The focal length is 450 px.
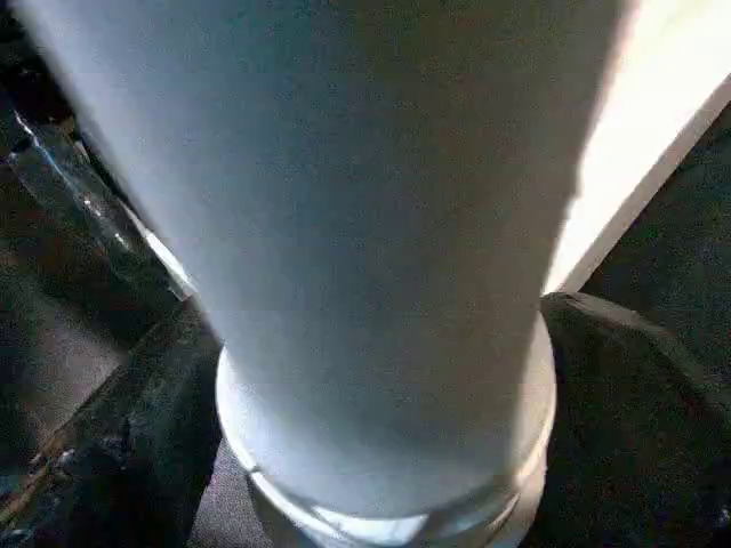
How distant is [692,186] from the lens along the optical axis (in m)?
0.15

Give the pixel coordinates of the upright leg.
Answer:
(366, 230)

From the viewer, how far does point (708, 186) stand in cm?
15.6
